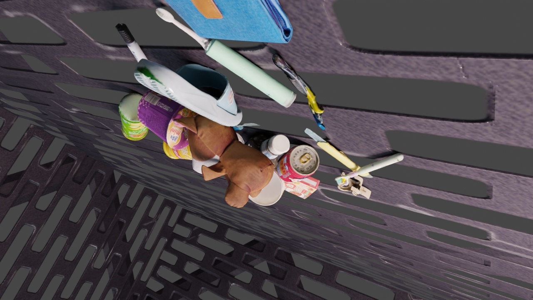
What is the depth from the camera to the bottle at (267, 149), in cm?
78.4
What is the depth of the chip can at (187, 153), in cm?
86.8
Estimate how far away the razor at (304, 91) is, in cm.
52.9
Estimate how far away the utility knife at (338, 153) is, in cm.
70.2
